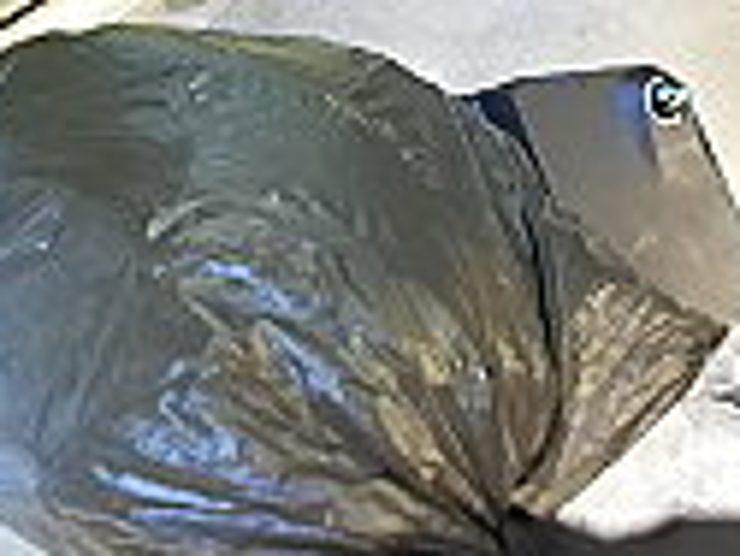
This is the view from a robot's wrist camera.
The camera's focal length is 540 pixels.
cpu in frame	no
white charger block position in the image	not in the image
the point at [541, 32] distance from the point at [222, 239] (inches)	40.8
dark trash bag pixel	[293, 280]
